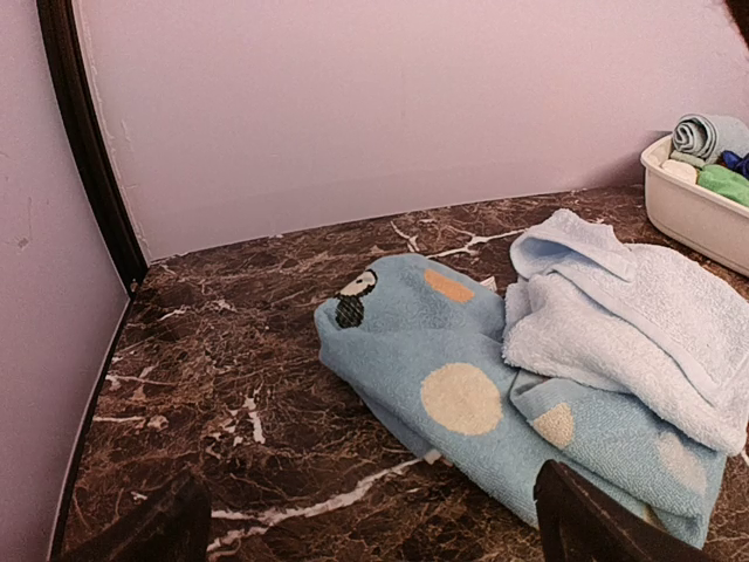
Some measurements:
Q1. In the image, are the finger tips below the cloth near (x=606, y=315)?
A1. yes

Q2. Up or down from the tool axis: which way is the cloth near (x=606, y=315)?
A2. down

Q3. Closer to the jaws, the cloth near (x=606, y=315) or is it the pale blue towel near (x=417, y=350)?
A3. the pale blue towel

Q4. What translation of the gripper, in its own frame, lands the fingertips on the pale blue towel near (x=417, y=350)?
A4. 0.027 m right; 0.040 m down; 0.128 m forward

